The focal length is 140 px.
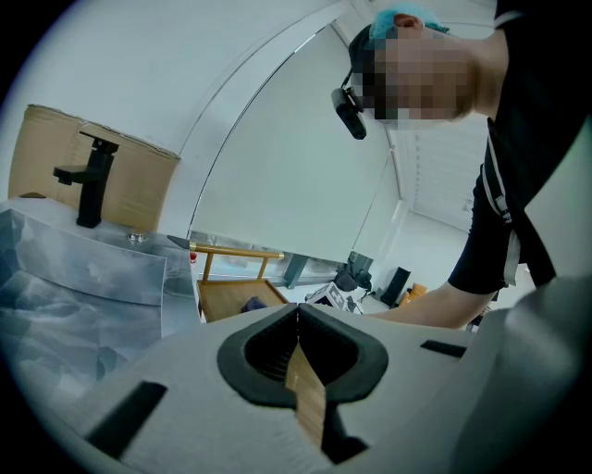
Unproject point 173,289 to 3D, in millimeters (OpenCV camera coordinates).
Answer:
(-184, 85, 165)

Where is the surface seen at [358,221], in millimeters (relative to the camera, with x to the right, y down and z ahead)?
(791, -147, 1632)

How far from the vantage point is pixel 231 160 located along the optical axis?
1.829 ft

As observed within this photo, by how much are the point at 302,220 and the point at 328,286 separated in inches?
28.66

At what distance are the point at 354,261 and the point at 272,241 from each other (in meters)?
2.121

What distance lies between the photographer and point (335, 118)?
2.745ft

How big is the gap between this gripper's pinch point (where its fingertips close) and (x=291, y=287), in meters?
1.195

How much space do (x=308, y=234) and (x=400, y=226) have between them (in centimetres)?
316.6

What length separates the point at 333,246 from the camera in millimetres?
1422

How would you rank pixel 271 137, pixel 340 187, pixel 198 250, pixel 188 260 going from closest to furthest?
pixel 188 260 → pixel 198 250 → pixel 271 137 → pixel 340 187

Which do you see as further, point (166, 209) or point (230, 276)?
point (230, 276)

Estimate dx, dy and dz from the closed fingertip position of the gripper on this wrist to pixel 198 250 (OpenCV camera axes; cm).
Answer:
(-30.0, -0.2, 26.5)

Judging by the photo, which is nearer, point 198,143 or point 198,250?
point 198,143

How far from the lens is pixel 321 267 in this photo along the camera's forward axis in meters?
1.911

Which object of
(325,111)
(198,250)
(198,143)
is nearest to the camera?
(198,143)

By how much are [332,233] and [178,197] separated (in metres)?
1.222

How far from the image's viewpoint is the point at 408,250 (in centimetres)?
315.2

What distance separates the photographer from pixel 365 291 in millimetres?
2380

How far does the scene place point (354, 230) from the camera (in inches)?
64.65

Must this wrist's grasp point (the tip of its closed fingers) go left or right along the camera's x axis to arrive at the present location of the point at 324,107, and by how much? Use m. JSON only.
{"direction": "right", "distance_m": 0.194}

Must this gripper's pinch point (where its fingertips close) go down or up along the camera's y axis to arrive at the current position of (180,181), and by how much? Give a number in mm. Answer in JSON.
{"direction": "up", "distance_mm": 194}

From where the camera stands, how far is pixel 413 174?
224.6cm

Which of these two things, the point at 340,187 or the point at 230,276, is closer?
the point at 230,276

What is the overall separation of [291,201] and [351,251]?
1287 mm

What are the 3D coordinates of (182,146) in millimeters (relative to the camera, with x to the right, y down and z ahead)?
(-298, -232, 276)

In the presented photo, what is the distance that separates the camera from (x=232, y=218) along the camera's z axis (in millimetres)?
660

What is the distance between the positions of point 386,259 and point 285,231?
3.163 metres
